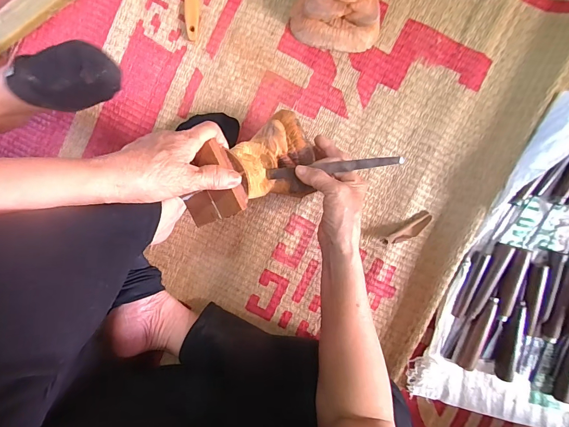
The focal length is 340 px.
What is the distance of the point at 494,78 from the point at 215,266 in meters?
0.485

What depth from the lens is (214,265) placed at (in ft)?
1.696

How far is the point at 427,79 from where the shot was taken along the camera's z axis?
511 mm

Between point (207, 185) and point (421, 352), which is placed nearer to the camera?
point (207, 185)

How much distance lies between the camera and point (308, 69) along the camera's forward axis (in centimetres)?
50.2

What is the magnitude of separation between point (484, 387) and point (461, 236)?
23.5 centimetres

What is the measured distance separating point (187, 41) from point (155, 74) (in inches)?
2.58

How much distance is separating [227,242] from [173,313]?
128 millimetres

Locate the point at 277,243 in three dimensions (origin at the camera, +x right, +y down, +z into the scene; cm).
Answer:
(-1.3, 4.6, 52.0)

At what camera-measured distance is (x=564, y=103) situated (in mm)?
478

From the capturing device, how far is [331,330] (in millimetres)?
414

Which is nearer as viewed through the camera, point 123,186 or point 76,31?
point 123,186

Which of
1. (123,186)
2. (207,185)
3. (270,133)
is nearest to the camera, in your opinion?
(123,186)

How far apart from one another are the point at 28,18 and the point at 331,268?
54.5cm

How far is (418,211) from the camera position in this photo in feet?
1.719

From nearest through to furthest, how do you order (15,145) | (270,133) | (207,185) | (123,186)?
(123,186) → (207,185) → (270,133) → (15,145)

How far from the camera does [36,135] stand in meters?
0.487

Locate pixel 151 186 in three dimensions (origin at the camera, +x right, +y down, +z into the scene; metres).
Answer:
(-0.113, -0.022, 0.281)

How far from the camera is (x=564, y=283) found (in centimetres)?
50.9

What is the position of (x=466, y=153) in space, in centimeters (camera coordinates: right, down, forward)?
(25.9, -8.6, 51.6)

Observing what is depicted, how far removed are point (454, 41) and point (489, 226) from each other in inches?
10.41

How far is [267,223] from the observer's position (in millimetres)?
518
